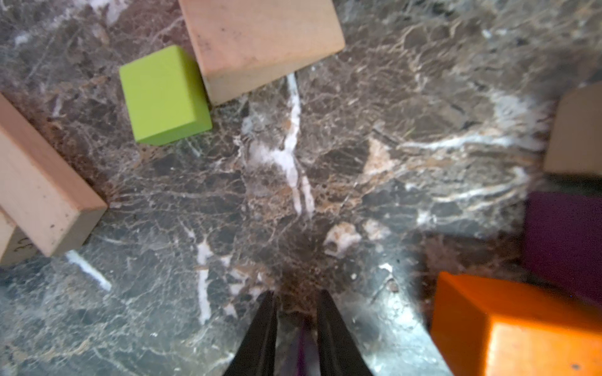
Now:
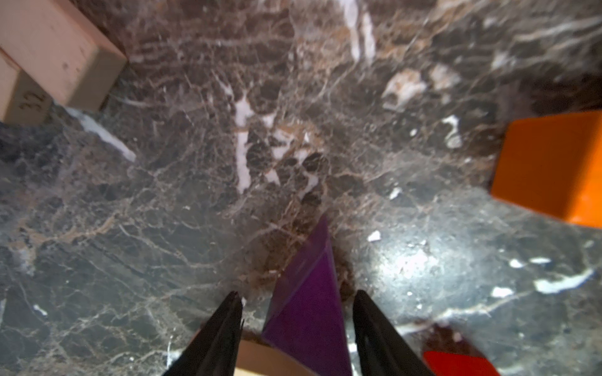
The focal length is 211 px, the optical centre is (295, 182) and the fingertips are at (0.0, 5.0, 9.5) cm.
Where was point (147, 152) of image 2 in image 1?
[121, 283]
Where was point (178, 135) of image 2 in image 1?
[148, 270]
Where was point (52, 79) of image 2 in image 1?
[40, 236]
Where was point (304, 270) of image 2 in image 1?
out of view
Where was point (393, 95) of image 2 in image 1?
[332, 243]
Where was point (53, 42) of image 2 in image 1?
[44, 208]
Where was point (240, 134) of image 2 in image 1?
[201, 271]
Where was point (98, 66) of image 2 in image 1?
[80, 222]
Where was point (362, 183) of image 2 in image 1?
[311, 320]
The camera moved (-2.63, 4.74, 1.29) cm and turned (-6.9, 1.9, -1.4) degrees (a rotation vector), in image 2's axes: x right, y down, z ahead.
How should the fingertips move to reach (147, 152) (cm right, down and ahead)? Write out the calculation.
Same point in image 1: (121, 283)
Lens distortion: small
With the camera's turn undone = (121, 283) rotated by (6.9, -1.9, 1.4) degrees = (116, 251)
Shift in y = 251 - 152 = 99 px
Pixels from centre = 251 - 182 = 69 px
Depth = (focal length * move down - pixels from centre * move ahead) / shift = (211 * 4.74 - 69 * 1.29) / 99 = (1000.14 - 89.01) / 99 = 911.13 / 99 = 9.2 cm
Right of the camera = (x - centre x) * depth / focal length = (147 - 295) * 9.2 / 211 = -6.5 cm
Down from the camera = (y - centre y) * depth / focal length = (152 - 182) * 9.2 / 211 = -1.3 cm
Offset = (right, down, depth) - fingertips = (-6.5, -1.3, 9.2) - (0.0, 5.0, 9.5) = (-6.5, -6.3, -0.3) cm
Would closing now pinch that exact spot? no
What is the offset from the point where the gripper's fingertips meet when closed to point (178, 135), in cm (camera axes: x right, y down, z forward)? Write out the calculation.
Same point in image 1: (148, 270)
Lens distortion: small, but non-square pixels can throw off triangulation
Estimated depth: about 9.7 cm
Right of the camera: about -5.4 cm
Down from the camera: about -2.0 cm
Offset = (right, down, depth) - fingertips = (-5.4, -2.0, 9.7) - (0.0, 5.0, 9.5) = (-5.4, -7.0, 0.2) cm
Would closing now pinch that exact spot? no
